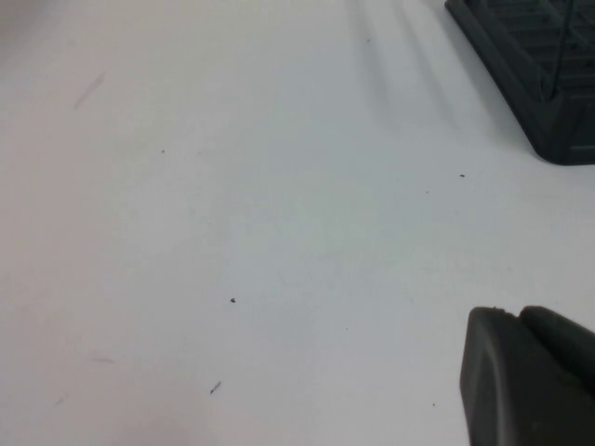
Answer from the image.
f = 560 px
From where the picture was taken, the surface at (518, 431) is about 6.7 cm away.
The distance from the camera to the rack at (548, 111) is 29.6 cm.
The surface at (456, 424) is at a depth of 19.6 cm.
Depth comparison of the surface at (341, 311) and the surface at (413, 87): the farther is the surface at (413, 87).
The distance from the camera to the surface at (54, 152) comes out to 37.1 cm.
Going straight from the rack at (548, 111) to the surface at (518, 431) covers 26.7 cm.
Of the two, the surface at (47, 152) and the surface at (362, 364), the farther is the surface at (47, 152).
